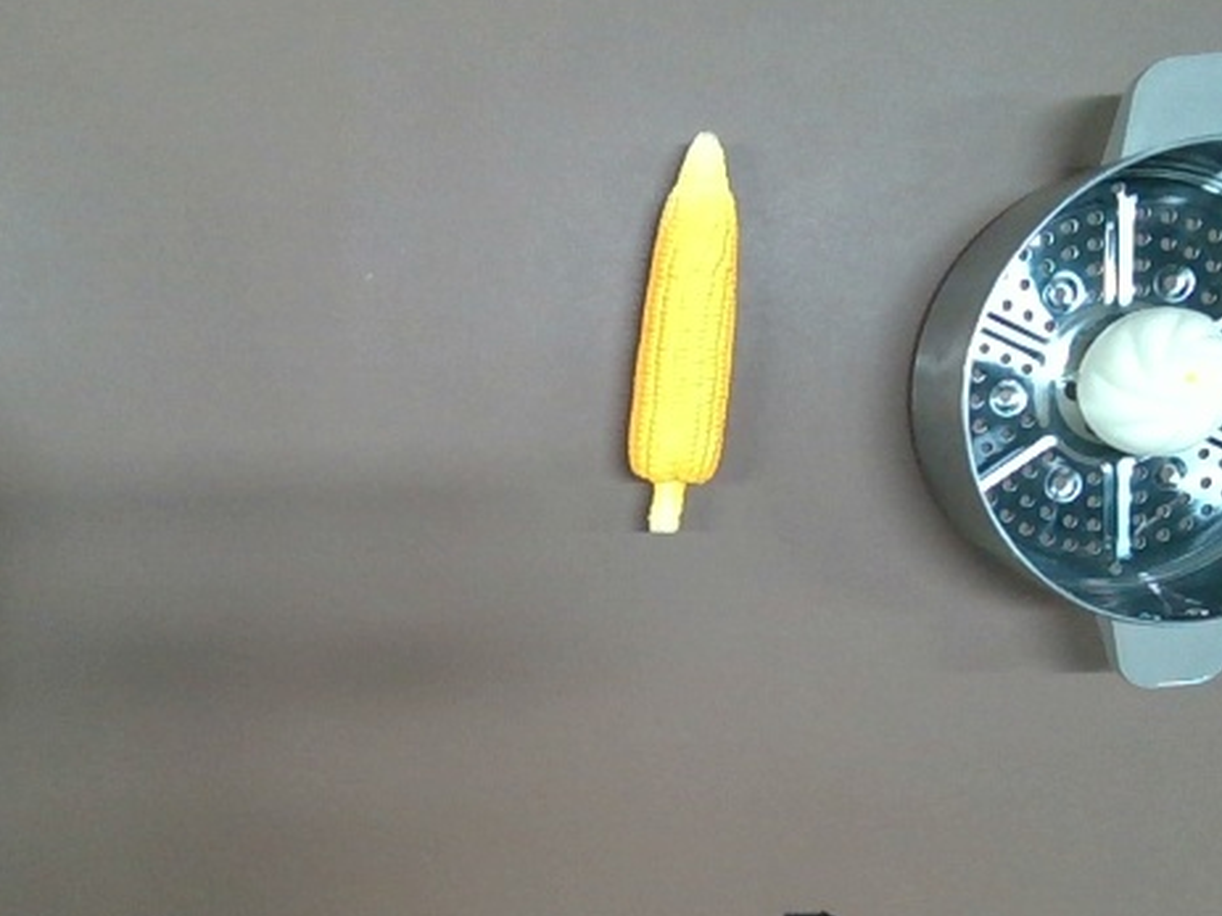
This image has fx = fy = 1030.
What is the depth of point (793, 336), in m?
0.56
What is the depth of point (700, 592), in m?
0.59
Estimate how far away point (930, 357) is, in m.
0.53
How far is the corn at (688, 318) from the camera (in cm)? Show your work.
True span ≈ 20.4 cm
Opposite edges: (666, 530), (709, 134)
Span in the image = √((709 − 666)² + (530 − 134)²) = 398 px
Depth = focal length × true span / span in the image = 1030 × 20.4 / 398 = 52.8 cm
